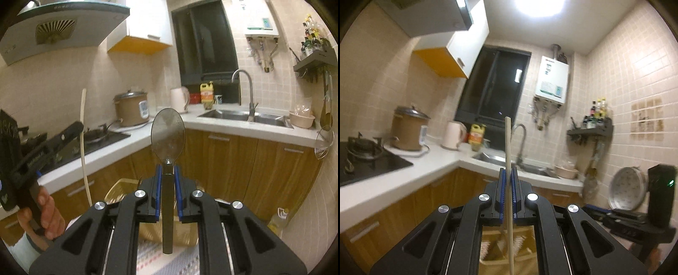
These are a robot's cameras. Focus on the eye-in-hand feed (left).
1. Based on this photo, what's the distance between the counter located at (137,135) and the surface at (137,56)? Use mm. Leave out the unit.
982
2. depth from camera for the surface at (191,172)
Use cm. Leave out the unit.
104
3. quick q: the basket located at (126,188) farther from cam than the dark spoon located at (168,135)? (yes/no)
Yes
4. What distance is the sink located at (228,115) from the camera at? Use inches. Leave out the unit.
40
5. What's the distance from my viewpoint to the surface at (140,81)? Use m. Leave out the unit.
1.26
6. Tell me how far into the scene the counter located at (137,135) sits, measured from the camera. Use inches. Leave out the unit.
28
